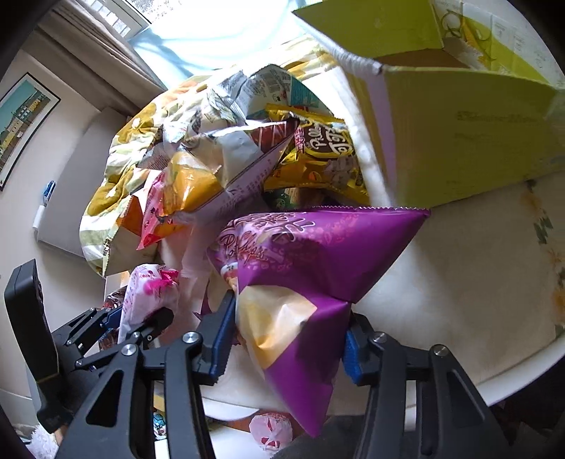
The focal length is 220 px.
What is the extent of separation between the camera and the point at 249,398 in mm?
145

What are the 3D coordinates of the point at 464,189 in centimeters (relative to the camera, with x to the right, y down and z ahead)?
(12.6, -3.5, 10.7)

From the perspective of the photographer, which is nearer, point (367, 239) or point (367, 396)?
point (367, 239)

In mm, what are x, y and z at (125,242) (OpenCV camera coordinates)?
(-182, 3, 200)

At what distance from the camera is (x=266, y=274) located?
88 mm

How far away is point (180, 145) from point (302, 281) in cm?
14.0

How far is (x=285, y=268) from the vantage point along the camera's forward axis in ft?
0.284

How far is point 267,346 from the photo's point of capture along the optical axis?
0.079 meters

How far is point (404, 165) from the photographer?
0.318ft

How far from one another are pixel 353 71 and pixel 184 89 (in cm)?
126.6

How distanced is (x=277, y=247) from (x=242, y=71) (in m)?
0.224

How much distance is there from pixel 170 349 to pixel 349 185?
0.489 ft

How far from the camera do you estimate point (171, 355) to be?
63 millimetres

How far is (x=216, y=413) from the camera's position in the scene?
0.426 feet

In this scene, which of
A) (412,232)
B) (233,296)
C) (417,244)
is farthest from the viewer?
(417,244)

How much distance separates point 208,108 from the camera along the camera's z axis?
0.588ft

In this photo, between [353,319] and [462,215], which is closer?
[353,319]

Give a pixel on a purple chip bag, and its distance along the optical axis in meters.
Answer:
(311,268), 0.084 meters
